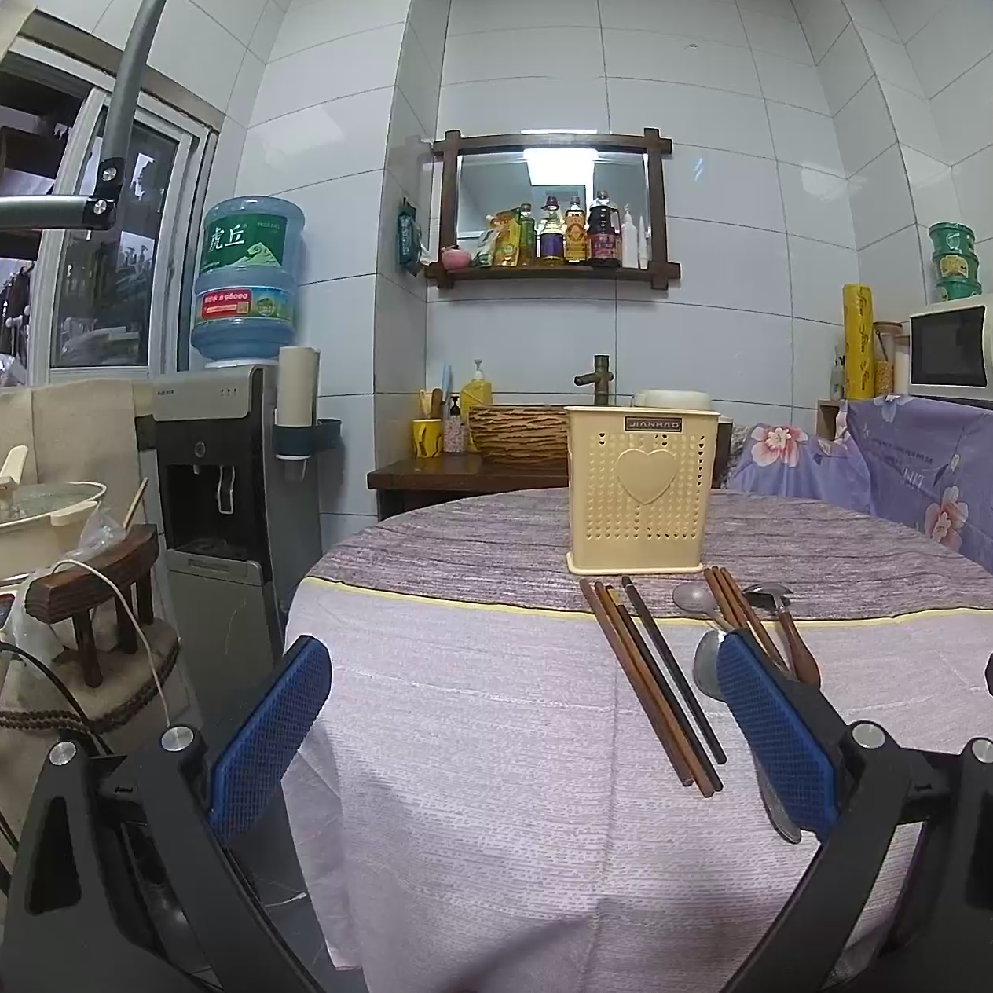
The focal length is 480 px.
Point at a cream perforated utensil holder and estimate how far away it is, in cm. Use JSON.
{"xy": [639, 489], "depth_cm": 42.5}
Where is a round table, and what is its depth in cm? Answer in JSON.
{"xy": [492, 727], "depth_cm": 23.0}
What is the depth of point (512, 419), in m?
1.048
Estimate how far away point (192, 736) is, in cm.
6.1
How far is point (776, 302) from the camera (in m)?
1.305
